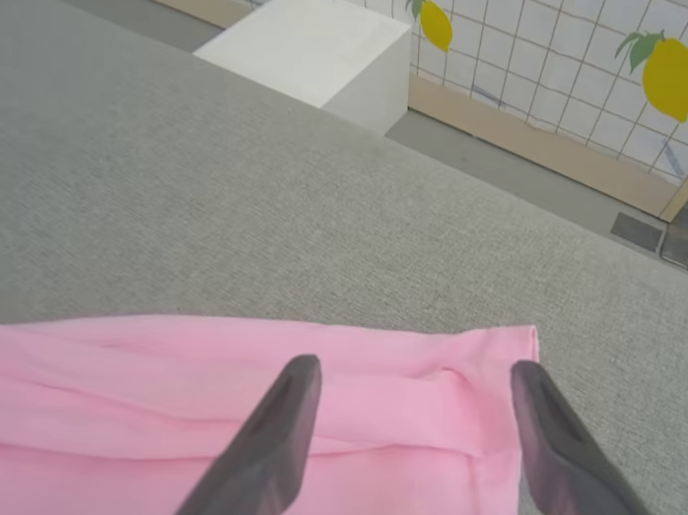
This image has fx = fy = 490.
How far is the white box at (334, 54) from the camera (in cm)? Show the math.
True span ≈ 26.4 cm
Opposite edges: (247, 16), (408, 86)
Span in pixels = sqrt((408 - 247)^2 + (86 - 16)^2) = 176 px
Distance from the camera = focal length * true span / span in pixels = 490 * 26.4 / 176 = 73.5 cm
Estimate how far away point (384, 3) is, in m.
0.721
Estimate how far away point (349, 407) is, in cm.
17.7
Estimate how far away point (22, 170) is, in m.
0.254
